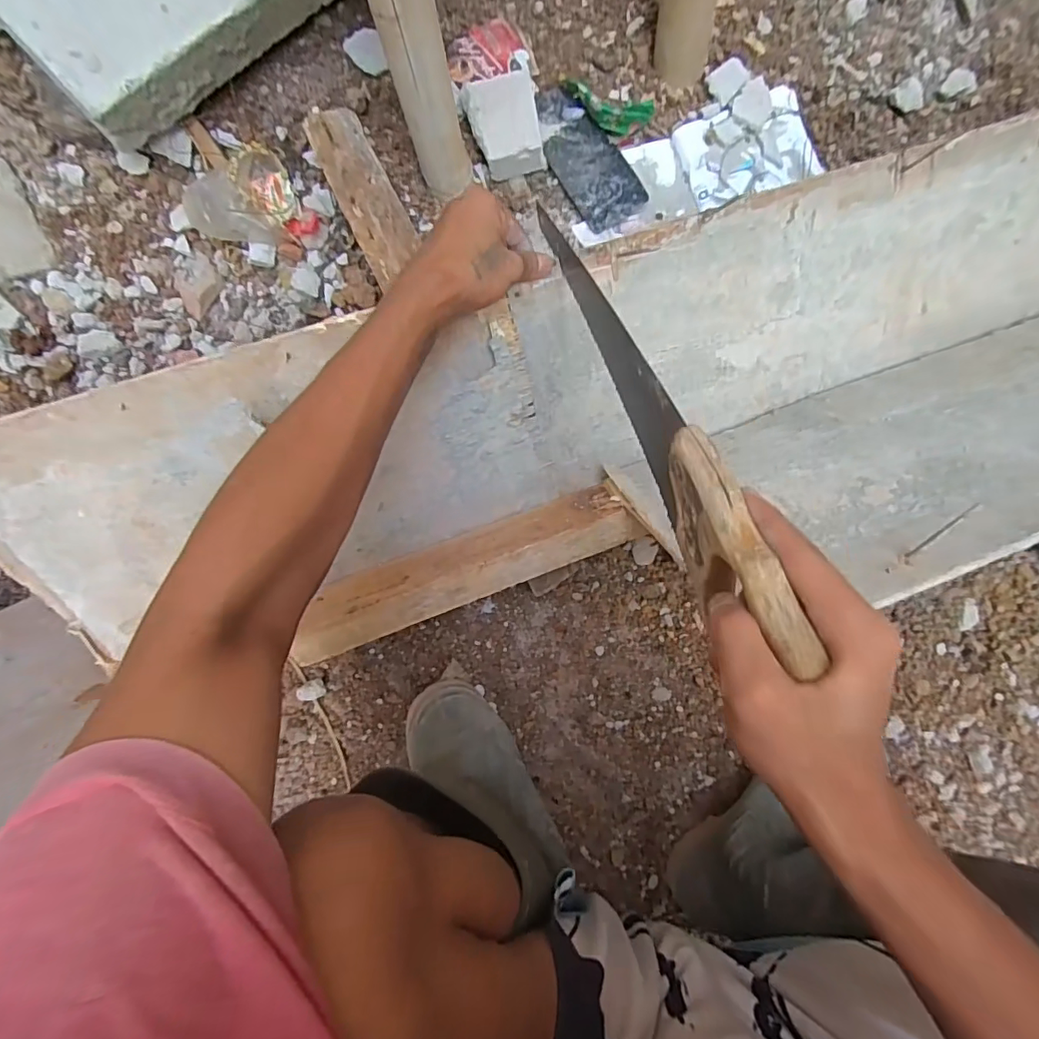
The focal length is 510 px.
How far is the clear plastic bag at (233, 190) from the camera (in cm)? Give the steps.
Edges: (182, 202), (298, 202)
Actual size ≈ 11.6 cm
Apparent size = 298 - 182 = 116 px
Distance from the camera = focal length × actual size / apparent size = 510 × 11.6 / 116 = 51.0 cm
